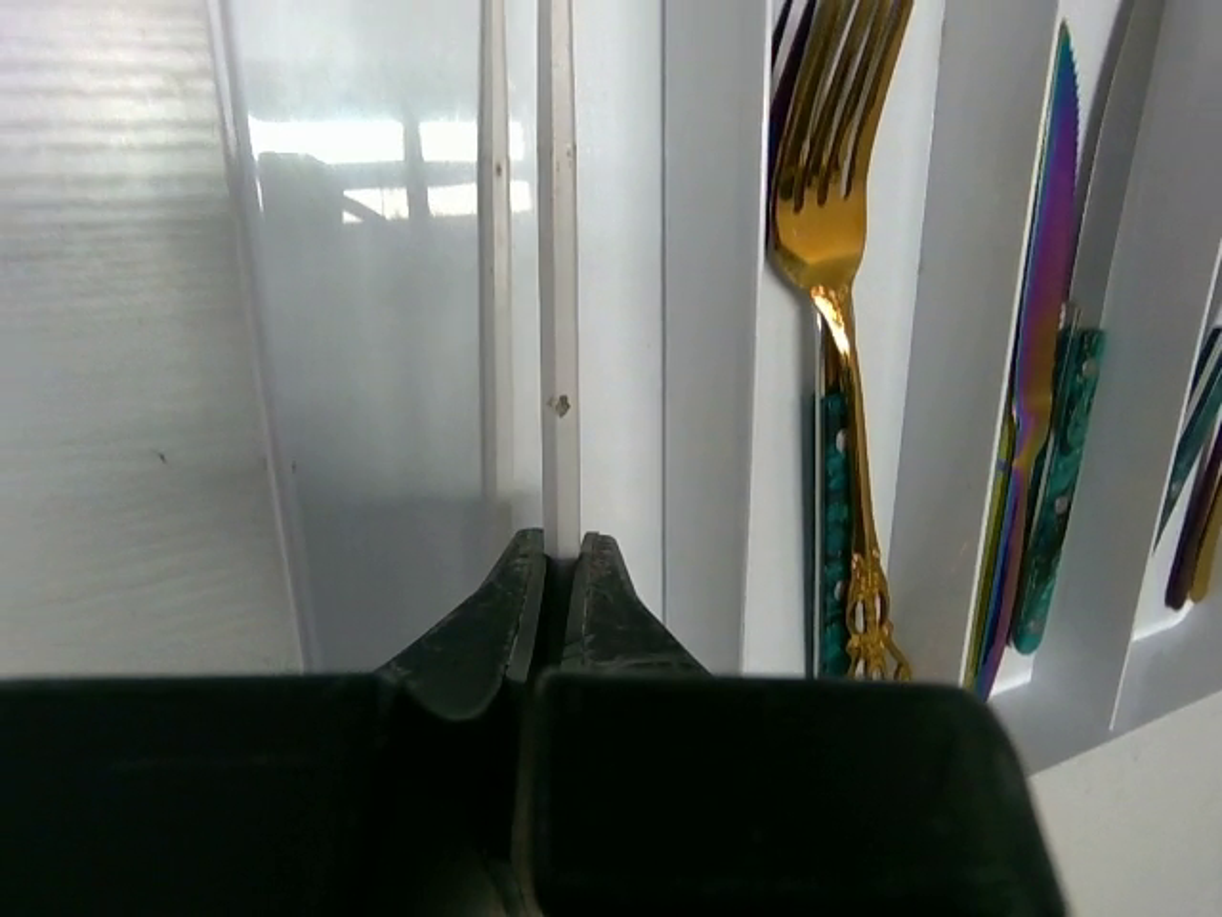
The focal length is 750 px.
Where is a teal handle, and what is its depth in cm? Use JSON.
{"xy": [1079, 344], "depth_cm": 23.1}
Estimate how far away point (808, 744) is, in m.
0.033
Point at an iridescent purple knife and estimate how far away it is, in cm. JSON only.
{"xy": [1054, 218], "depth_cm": 21.6}
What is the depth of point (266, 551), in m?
0.161
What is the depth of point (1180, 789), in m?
0.370
